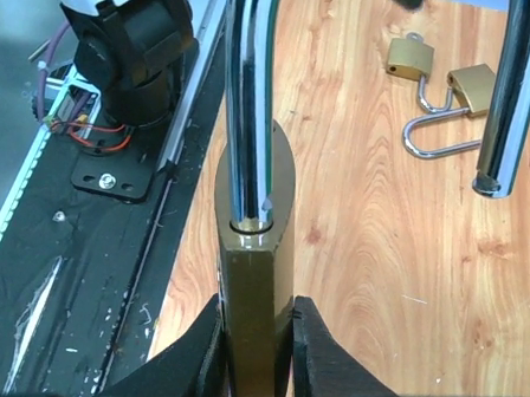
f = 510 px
- To pick up the brass padlock seen at column 411, row 53, how wide is it across (centimetres)? Digits only.
= 4.7
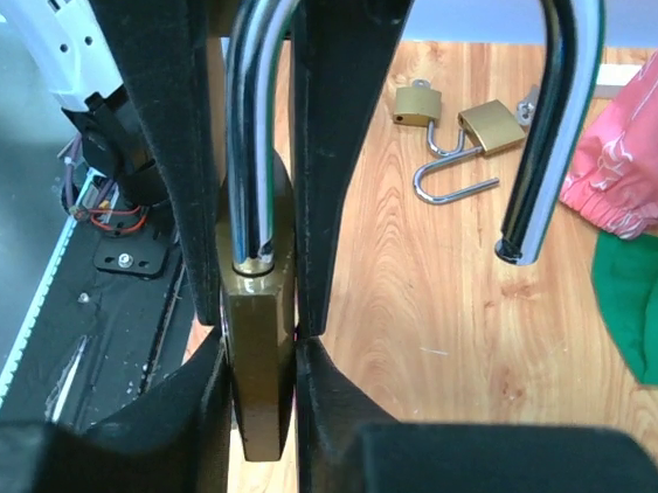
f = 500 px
- To pick up the padlock seen at column 418, row 99, how wide is it across (centimetres)? Digits only.
= 4.8
